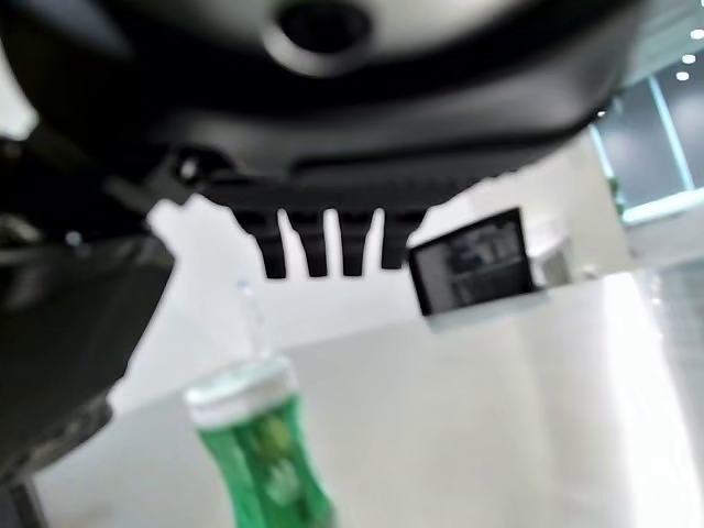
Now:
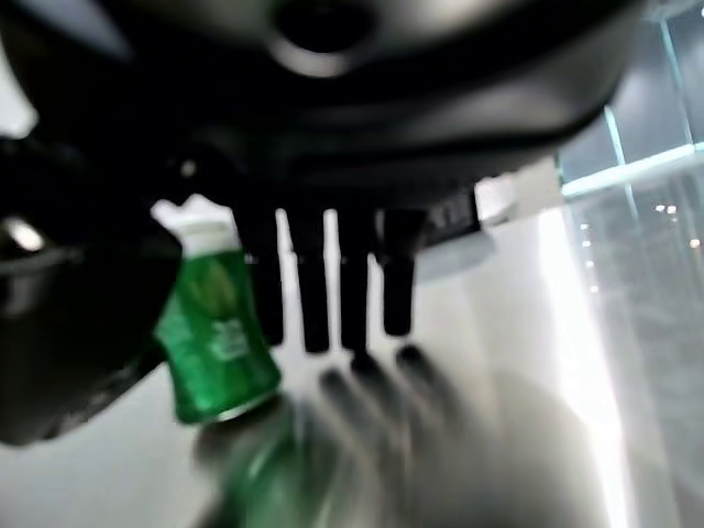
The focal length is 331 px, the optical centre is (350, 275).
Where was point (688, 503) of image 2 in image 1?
out of view
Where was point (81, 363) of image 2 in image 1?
on the gripper
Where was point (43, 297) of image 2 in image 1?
on the gripper
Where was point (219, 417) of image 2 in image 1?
out of view
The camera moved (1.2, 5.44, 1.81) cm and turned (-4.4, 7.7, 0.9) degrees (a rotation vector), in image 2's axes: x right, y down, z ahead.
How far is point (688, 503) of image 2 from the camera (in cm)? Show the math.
Same point in image 1: out of view, so can't triangulate
Depth by eye ~ 5.1 cm
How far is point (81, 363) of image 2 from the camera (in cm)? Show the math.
Same point in image 1: it moves with the camera, so can't triangulate
Depth by eye ~ 6.8 cm
